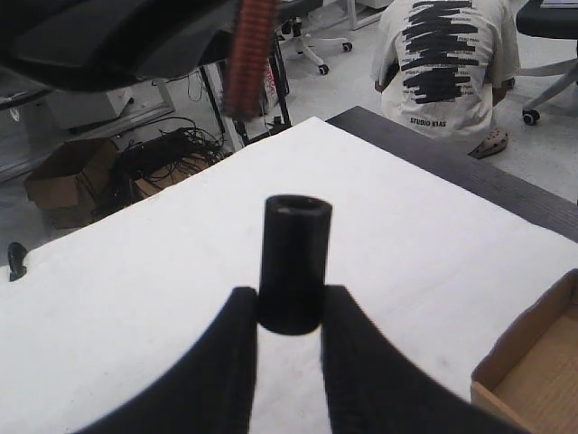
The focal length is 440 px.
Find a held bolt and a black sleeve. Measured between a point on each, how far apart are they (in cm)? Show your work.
Held bolt: pixel (249, 54), depth ~ 11.1 cm
Black sleeve: pixel (295, 263), depth ~ 11.3 cm
Gap in the image plane ~ 5.4 cm
Depth gap = 11.3 - 11.1 = 0.2 cm
Distance = sqrt(gap in the image plane**2 + depth gap**2) = sqrt(5.4**2 + 0.2**2) = 5.4 cm
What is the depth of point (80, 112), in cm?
281.2
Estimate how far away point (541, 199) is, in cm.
50.8
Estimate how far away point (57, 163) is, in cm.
208.3
